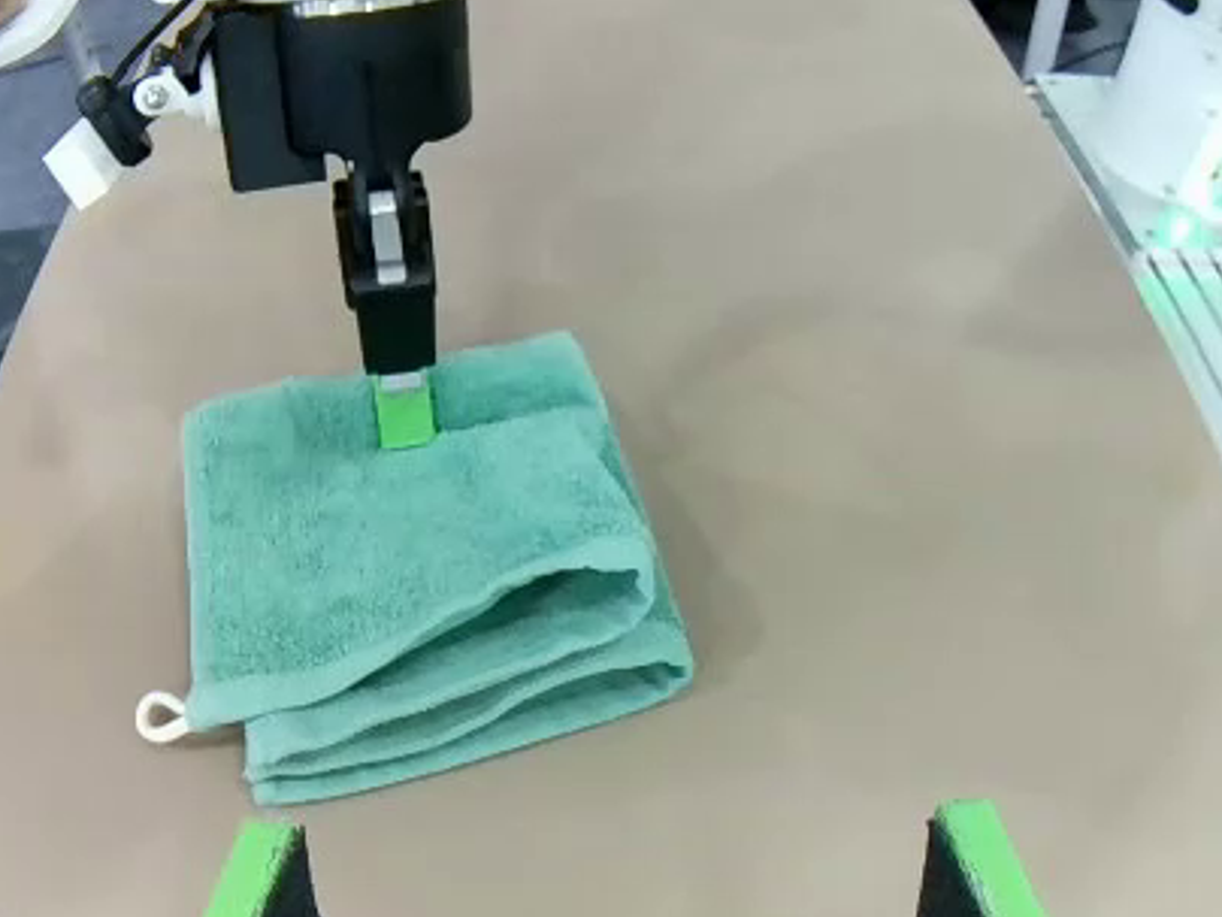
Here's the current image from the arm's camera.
Question: check: width of the green towel < 10 inches? Answer yes or no.
Answer: yes

